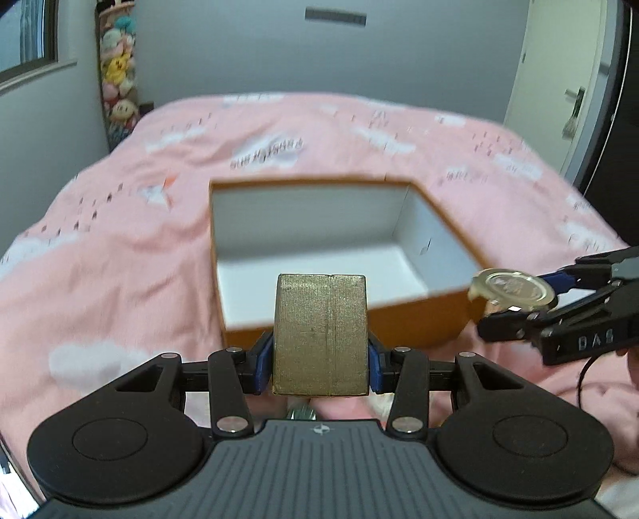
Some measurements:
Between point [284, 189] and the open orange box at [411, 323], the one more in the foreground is the open orange box at [411, 323].
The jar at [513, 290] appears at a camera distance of 19 cm.
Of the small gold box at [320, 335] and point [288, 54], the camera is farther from point [288, 54].
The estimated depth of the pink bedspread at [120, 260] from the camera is 30 cm.
